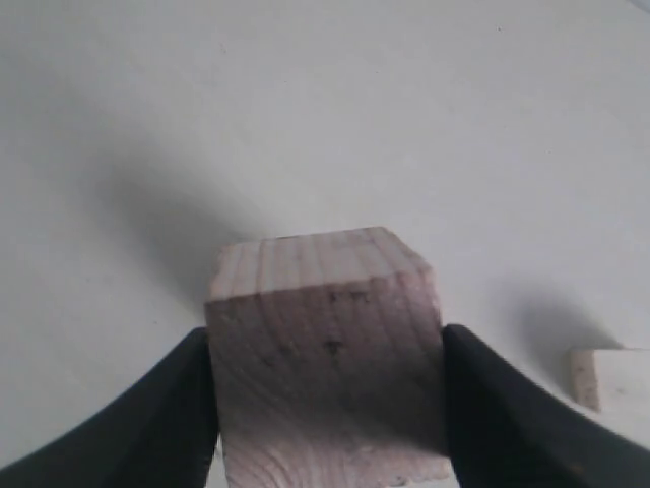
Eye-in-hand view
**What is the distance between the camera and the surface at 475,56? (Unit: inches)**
Roughly 16.2 in.

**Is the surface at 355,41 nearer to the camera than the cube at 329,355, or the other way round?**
The cube at 329,355.

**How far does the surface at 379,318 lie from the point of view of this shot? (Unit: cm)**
Roughly 10.2 cm.

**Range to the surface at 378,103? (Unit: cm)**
Roughly 41.3 cm.

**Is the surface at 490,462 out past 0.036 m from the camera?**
Yes.

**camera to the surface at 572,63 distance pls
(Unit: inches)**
Roughly 15.9 in.

